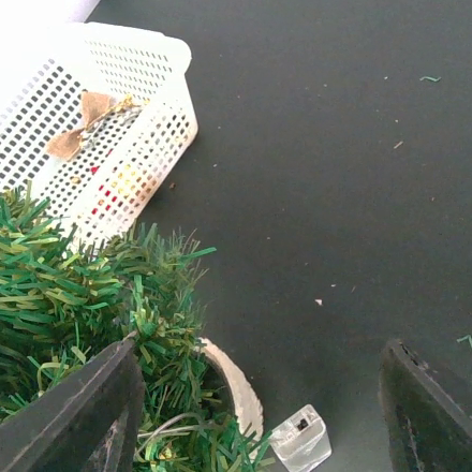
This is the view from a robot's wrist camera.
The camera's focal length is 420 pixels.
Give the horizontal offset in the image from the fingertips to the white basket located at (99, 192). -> 14.5 centimeters left.
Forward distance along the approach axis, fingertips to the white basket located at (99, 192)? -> 28.0 centimeters.
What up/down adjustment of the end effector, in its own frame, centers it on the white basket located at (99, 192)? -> 7.6 centimeters down.
